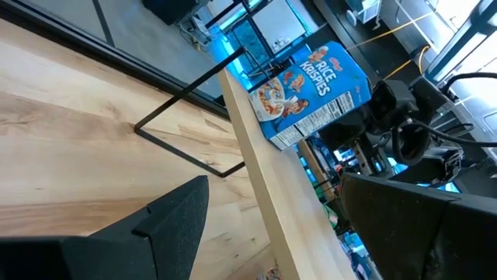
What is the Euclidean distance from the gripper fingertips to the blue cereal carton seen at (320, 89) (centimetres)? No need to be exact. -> Roughly 17 centimetres.
